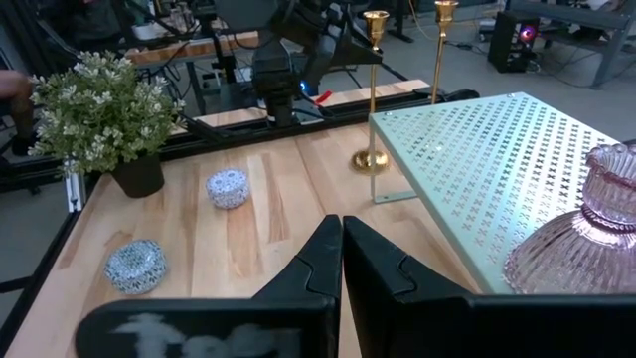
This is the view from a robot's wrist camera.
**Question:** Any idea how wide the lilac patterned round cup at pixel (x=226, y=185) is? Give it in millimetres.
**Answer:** 60 mm

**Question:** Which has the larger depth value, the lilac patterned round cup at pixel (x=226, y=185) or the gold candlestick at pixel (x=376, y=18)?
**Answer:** the lilac patterned round cup

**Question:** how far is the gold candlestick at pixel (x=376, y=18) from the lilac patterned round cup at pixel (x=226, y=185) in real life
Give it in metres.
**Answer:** 0.309 m

